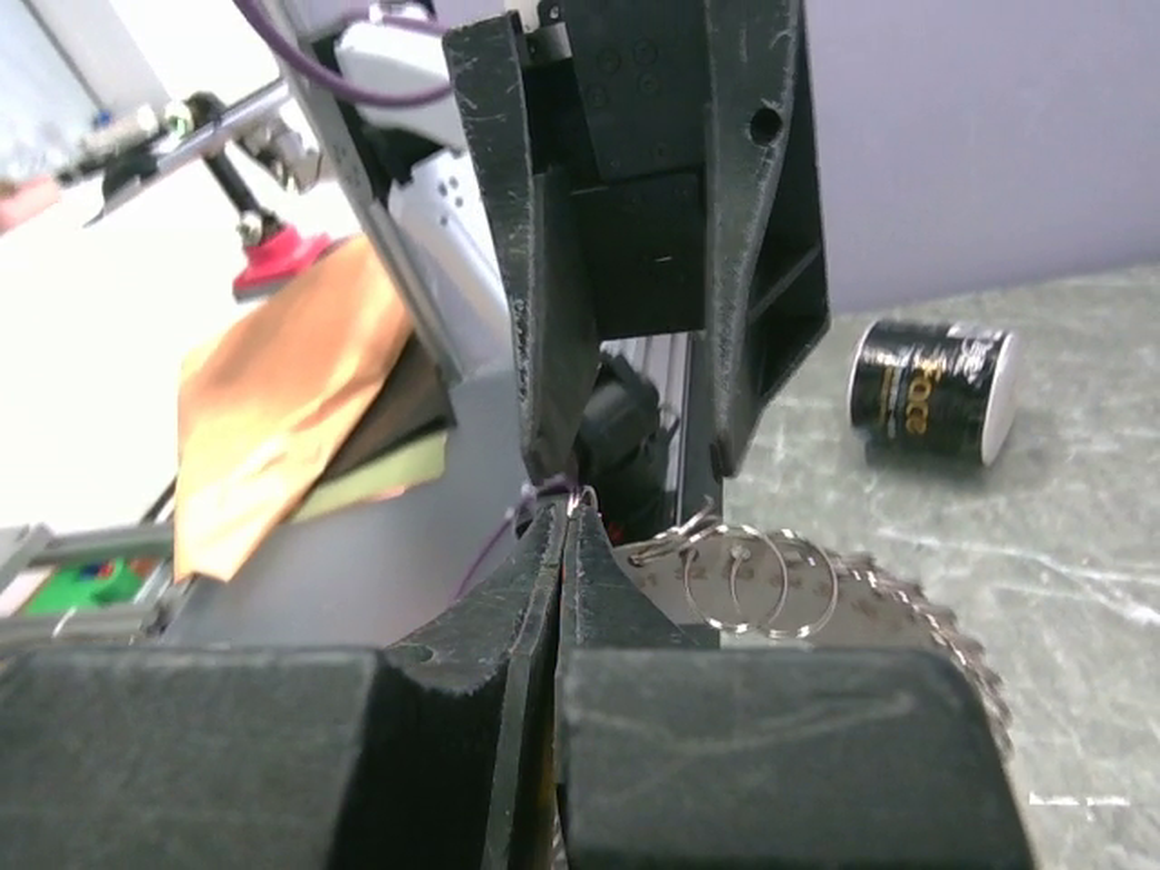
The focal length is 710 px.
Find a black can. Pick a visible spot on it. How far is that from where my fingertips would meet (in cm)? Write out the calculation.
Where the fingertips would meet: at (567, 520), depth ≈ 14.9 cm
Black can: at (932, 388), depth ≈ 52.0 cm
Ahead = object depth − fingertip depth = 52.0 − 14.9 = 37.1 cm
Right of the fingertips ≈ 25.4 cm
Down from the fingertips ≈ -5.0 cm
Total distance = √(ahead² + right² + down²) = √(37.1² + 25.4² + (-5.0)²) = 45.2 cm
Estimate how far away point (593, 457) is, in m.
0.528
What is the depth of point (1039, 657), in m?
0.431
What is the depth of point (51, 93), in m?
2.552
